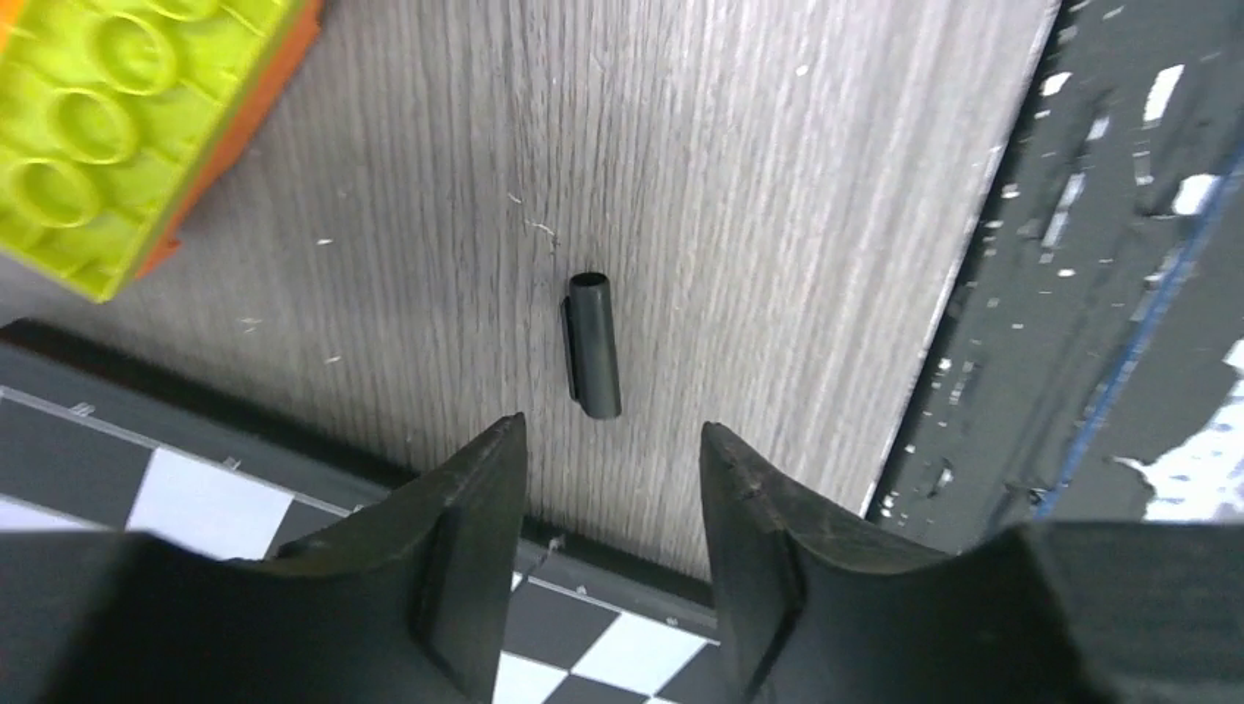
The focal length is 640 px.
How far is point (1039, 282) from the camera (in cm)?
18.4
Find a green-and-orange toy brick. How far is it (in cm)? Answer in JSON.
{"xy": [118, 118], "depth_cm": 11.2}
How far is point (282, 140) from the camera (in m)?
0.15
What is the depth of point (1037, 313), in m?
0.19
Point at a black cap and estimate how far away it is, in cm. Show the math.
Location: (593, 349)
Endpoints: (583, 273), (597, 418)
Apparent span = √((597 − 583)² + (418 − 273)²) = 146 px
Real span ≈ 4.2 cm
Distance from the camera = focal length × real span / apparent span = 640 × 4.2 / 146 = 18.4 cm
